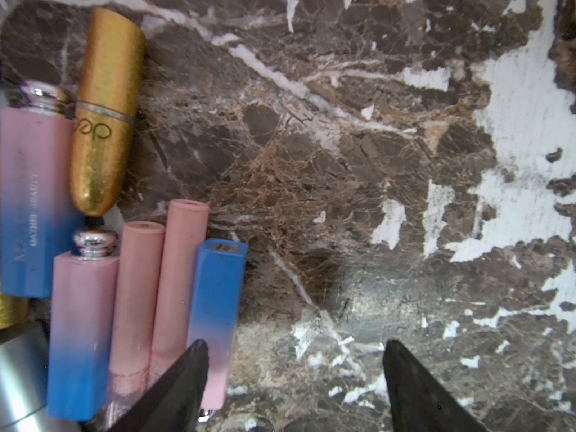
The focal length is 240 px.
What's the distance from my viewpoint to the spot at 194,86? 11.1 centimeters
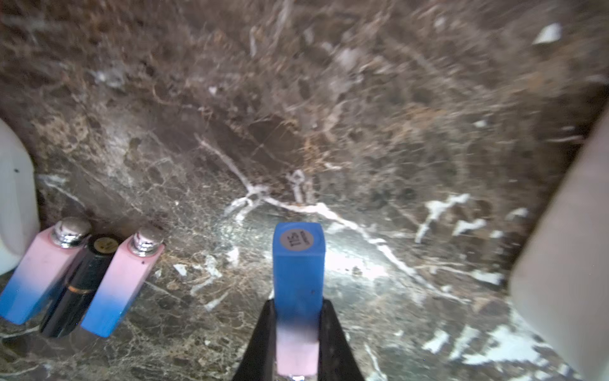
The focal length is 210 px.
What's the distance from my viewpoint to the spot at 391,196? 14.2 centimeters
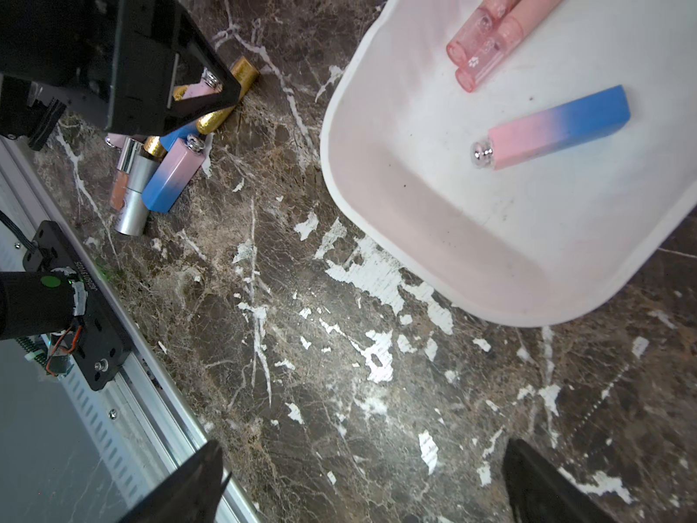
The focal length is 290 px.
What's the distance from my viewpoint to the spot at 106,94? 15.1 centimeters
